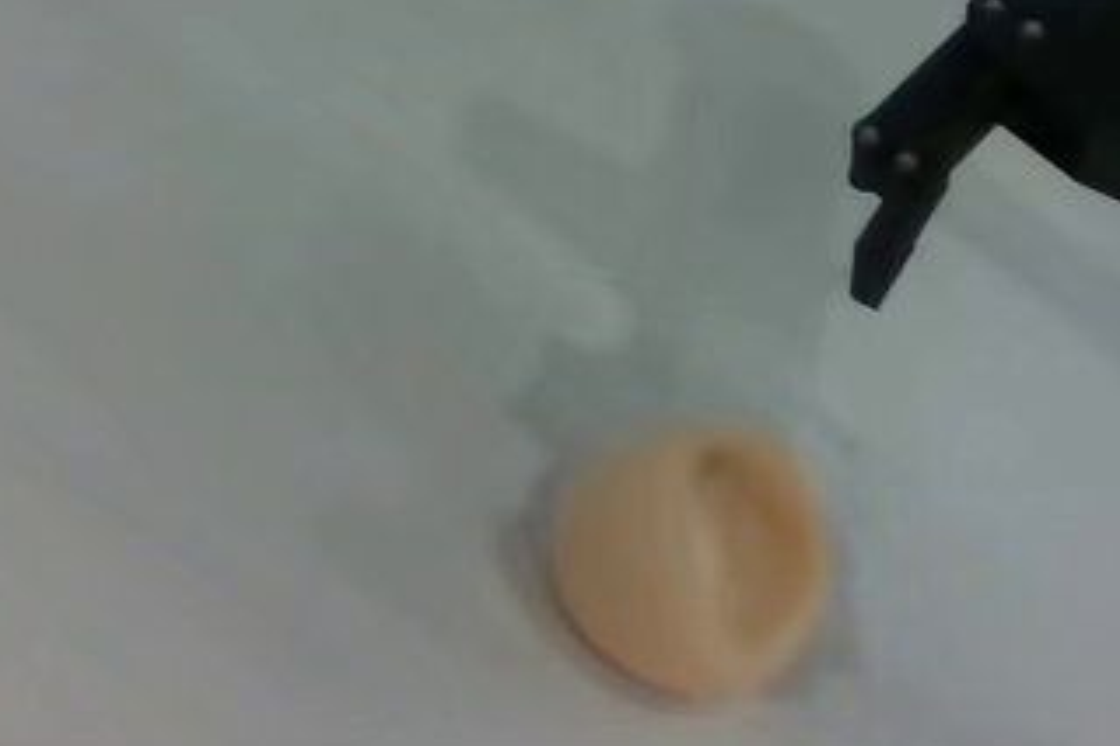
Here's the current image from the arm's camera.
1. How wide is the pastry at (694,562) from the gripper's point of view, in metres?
0.063 metres.
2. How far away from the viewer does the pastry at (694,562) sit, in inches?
17.7 inches.
